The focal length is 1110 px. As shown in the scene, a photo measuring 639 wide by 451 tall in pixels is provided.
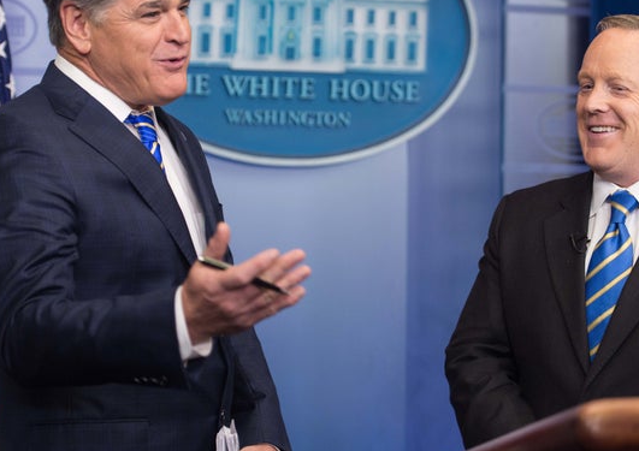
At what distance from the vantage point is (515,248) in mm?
2412

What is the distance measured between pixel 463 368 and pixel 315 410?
1.56m

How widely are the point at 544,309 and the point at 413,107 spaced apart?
1675 millimetres

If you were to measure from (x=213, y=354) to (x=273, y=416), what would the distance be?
0.27 meters

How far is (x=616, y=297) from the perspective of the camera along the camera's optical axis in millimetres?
2242

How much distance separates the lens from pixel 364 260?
12.6 feet

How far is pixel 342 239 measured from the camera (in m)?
3.85

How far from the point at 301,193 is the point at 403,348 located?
65cm

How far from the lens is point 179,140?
2156mm

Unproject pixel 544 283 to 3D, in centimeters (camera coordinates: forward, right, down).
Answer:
(232, 47, 12)

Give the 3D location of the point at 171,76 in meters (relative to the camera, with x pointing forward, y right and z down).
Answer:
(2.02, -0.27, -0.27)

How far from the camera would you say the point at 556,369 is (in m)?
2.23

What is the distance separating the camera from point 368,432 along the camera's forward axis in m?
3.86

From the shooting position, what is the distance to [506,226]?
96.8 inches

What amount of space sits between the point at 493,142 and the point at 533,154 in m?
0.15

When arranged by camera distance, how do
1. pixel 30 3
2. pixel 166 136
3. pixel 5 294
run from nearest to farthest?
pixel 5 294 → pixel 166 136 → pixel 30 3

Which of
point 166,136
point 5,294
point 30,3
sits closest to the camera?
point 5,294

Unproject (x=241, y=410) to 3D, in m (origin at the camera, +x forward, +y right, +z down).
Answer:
(2.16, -0.15, 0.36)

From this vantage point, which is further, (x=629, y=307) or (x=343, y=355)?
(x=343, y=355)

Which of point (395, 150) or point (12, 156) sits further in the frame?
point (395, 150)

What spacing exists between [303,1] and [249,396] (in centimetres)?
201

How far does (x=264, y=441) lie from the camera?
2.13 meters

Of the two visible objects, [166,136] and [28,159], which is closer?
[28,159]
